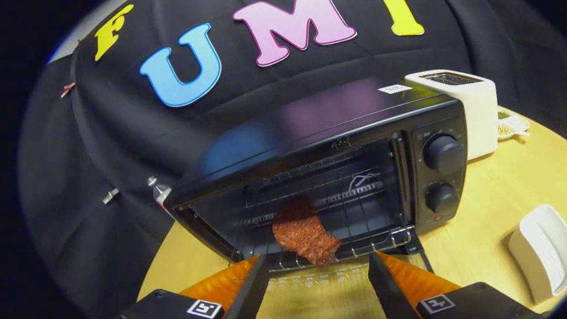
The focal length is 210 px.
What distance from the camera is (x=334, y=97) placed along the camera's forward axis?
26.1 cm

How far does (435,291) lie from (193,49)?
86.0 centimetres

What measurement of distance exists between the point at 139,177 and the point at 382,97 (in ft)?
3.345

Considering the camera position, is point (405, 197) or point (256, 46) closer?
point (405, 197)

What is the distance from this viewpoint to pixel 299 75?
63.6cm

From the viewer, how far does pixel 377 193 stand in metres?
0.254

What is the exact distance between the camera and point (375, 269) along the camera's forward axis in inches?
4.24

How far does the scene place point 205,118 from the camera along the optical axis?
712 millimetres

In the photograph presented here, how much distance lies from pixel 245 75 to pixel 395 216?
654mm

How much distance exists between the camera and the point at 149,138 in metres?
0.725

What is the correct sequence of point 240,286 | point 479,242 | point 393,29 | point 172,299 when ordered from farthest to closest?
point 393,29 > point 479,242 > point 240,286 > point 172,299

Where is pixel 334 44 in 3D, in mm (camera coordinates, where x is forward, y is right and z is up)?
(574, 150, 449)

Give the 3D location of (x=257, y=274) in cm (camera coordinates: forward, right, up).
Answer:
(11.2, -2.0, -8.3)

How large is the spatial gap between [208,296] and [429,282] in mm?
121

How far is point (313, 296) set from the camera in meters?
0.199

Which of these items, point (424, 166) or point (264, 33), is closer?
point (424, 166)

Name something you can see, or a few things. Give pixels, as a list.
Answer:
- open toaster oven (321, 160)
- tabletop (491, 204)

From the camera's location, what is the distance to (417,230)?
0.591 feet
